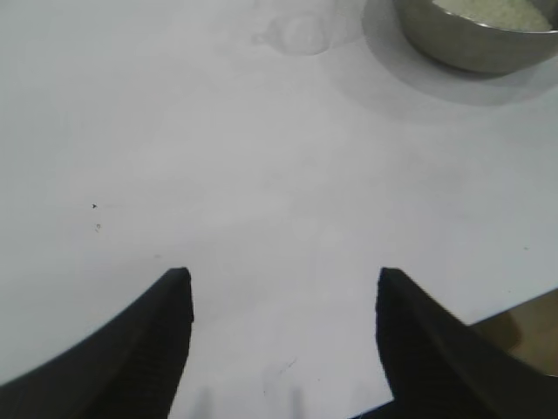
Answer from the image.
distance camera to the container at pixel (475,39)	0.361 m
distance camera to the scoop at pixel (296,33)	0.445 m
distance camera to the point at (345,243)	0.336 m
distance camera to the point at (36,61)	0.425 m
distance camera to the point at (41,398)	0.065 m
distance camera to the point at (507,368)	0.076 m
